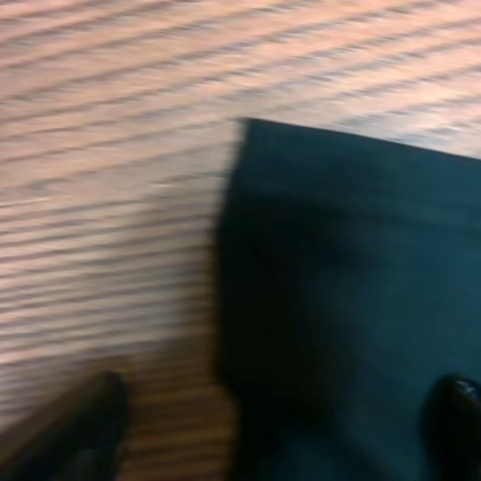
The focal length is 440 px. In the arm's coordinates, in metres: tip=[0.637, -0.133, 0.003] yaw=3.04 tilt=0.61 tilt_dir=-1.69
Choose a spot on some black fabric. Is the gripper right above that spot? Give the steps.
Black fabric: at (422, 265)
Spot straight below the gripper: (285, 391)
Offset right in the image: about 0.032 m
Offset up in the image: about 0.029 m
Image right, in the arm's axes = (cos(yaw), sin(yaw)) = (cos(3.04), sin(3.04)) = (-0.995, 0.101)
Image up, in the arm's axes = (-sin(yaw), cos(yaw)) = (-0.101, -0.995)
Move = offset right * image right + offset up * image up = 0.032 * (-0.995, 0.101) + 0.029 * (-0.101, -0.995) = (-0.035, -0.026) m
New position = tip + move = (0.637, -0.133) + (-0.035, -0.026) = (0.602, -0.159) m
Distance to move = sqrt((-0.035)^2 + (-0.026)^2) = 0.044 m
Lined up (within 0.02 m)? 0.044 >= 0.02, so no
